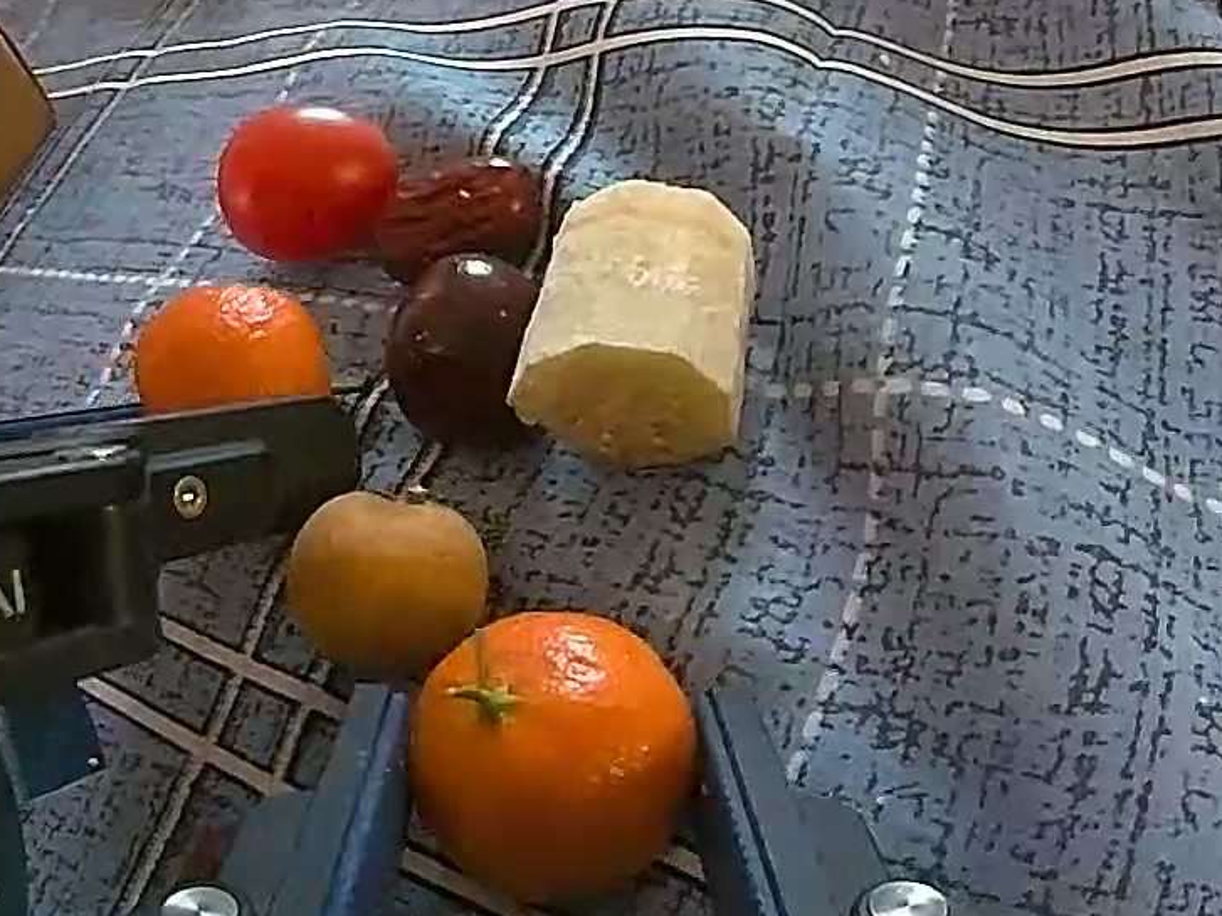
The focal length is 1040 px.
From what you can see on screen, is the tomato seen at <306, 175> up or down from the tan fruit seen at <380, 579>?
Up
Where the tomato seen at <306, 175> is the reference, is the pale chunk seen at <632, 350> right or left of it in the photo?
Right
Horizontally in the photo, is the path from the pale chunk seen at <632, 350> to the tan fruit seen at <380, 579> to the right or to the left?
Left
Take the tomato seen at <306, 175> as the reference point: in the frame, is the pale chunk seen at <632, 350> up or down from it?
Down
